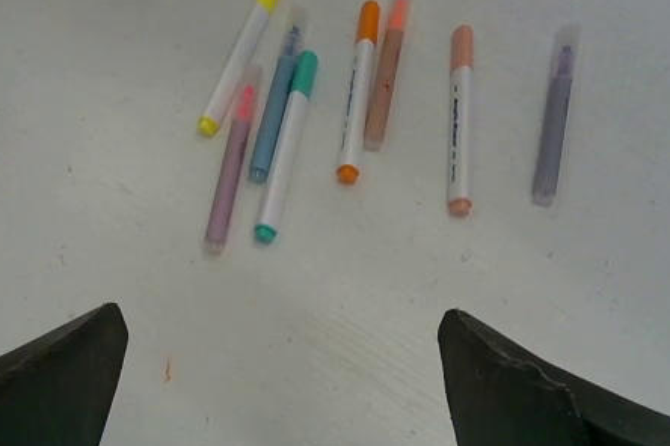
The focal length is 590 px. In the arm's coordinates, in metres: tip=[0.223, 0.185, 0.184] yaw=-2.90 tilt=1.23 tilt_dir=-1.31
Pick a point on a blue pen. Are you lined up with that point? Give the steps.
Blue pen: pixel (269, 128)
Spot straight below the gripper: (307, 399)
Error right in the image ≈ -0.024 m
Error up in the image ≈ 0.152 m
Image right, in the arm's axes = (cos(yaw), sin(yaw)) = (cos(-2.90), sin(-2.90)) = (-0.971, -0.239)
Image up, in the arm's axes = (-sin(yaw), cos(yaw)) = (0.239, -0.971)
Move = error right × image right + error up × image up = -0.024 × (-0.971, -0.239) + 0.152 × (0.239, -0.971) = (0.060, -0.142) m
Target = tip + move = (0.223, 0.185) + (0.060, -0.142) = (0.283, 0.043) m
Distance to move = √(0.060² + (-0.142)²) = 0.154 m
Lined up (within 0.02 m)? 0.154 ≥ 0.02, so no
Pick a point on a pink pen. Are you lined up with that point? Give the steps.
Pink pen: pixel (216, 237)
Spot straight below the gripper: (307, 399)
Error right in the image ≈ -0.051 m
Error up in the image ≈ 0.086 m
Image right, in the arm's axes = (cos(yaw), sin(yaw)) = (cos(-2.90), sin(-2.90)) = (-0.971, -0.239)
Image up, in the arm's axes = (-sin(yaw), cos(yaw)) = (0.239, -0.971)
Move = error right × image right + error up × image up = -0.051 × (-0.971, -0.239) + 0.086 × (0.239, -0.971) = (0.070, -0.071) m
Target = tip + move = (0.223, 0.185) + (0.070, -0.071) = (0.293, 0.114) m
Distance to move = √(0.070² + (-0.071)²) = 0.100 m
Lined up (within 0.02 m)? 0.100 ≥ 0.02, so no
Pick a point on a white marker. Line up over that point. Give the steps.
White marker: pixel (272, 199)
Spot straight below the gripper: (307, 399)
Error right in the image ≈ -0.021 m
Error up in the image ≈ 0.107 m
Image right, in the arm's axes = (cos(yaw), sin(yaw)) = (cos(-2.90), sin(-2.90)) = (-0.971, -0.239)
Image up, in the arm's axes = (-sin(yaw), cos(yaw)) = (0.239, -0.971)
Move = error right × image right + error up × image up = -0.021 × (-0.971, -0.239) + 0.107 × (0.239, -0.971) = (0.046, -0.099) m
Target = tip + move = (0.223, 0.185) + (0.046, -0.099) = (0.269, 0.086) m
Distance to move = √(0.046² + (-0.099)²) = 0.109 m
Already lined up (within 0.02 m)? 0.109 ≥ 0.02, so no
